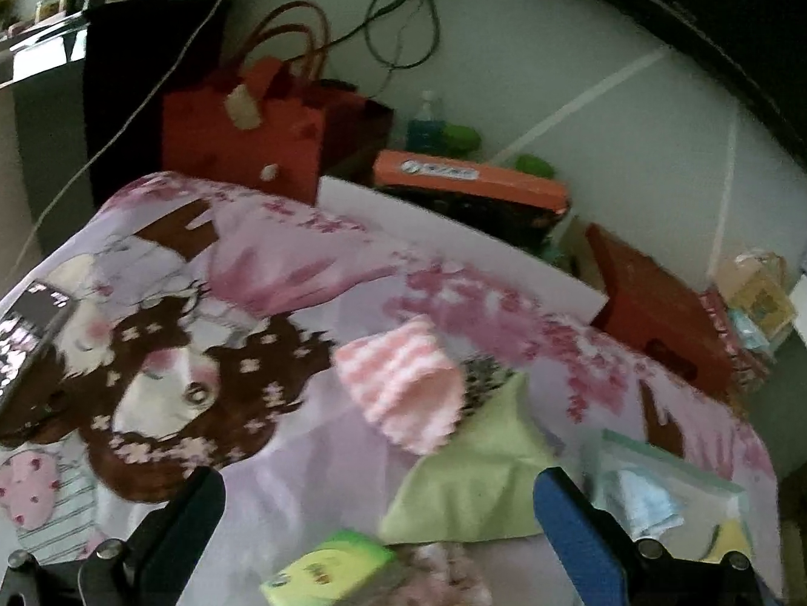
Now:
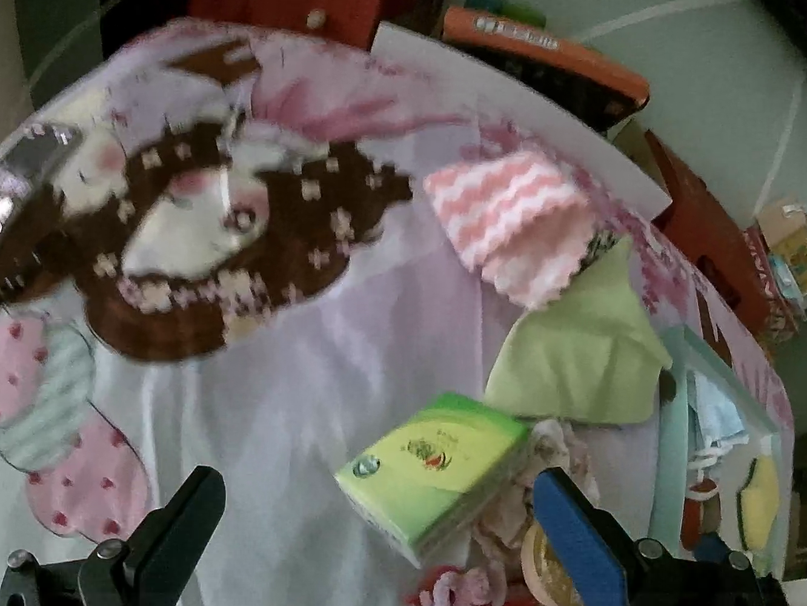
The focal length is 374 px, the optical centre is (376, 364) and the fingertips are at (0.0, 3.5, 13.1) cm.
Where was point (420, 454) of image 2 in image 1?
[315, 572]
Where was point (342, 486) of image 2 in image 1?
[266, 594]
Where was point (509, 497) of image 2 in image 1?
[396, 602]
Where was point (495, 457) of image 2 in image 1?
[362, 577]
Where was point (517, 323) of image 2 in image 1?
[416, 465]
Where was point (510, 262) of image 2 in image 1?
[401, 419]
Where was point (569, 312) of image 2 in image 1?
[464, 449]
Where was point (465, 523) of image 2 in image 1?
out of view
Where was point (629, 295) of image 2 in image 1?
[523, 425]
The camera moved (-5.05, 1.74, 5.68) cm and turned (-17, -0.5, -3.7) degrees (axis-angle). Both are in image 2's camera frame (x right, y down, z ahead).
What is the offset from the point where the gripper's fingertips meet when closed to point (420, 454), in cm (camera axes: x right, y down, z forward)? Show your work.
Match in image 1: (315, 572)
Lens distortion: too large to triangulate
Estimated depth ~ 13.1 cm
Right of the camera = (x - centre x) * depth / focal length = (420 - 376) * 13.1 / 374 = 1.5 cm
Down from the camera = (y - centre y) * depth / focal length = (454 - 364) * 13.1 / 374 = 3.2 cm
Offset = (right, down, depth) - fingertips = (1.5, 3.2, 13.1) - (0.0, 3.5, 13.1) = (1.5, -0.3, 0.0) cm
Is that point where the fingertips would close? yes
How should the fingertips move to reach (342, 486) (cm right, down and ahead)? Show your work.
Match in image 1: (266, 594)
Lens distortion: too large to triangulate
Estimated depth ~ 13.2 cm
Right of the camera ~ -1.2 cm
Down from the camera ~ 4.5 cm
Offset = (right, down, depth) - fingertips = (-1.2, 4.5, 13.2) - (0.0, 3.5, 13.1) = (-1.2, 1.0, 0.1) cm
Is that point where the fingertips would close? maybe
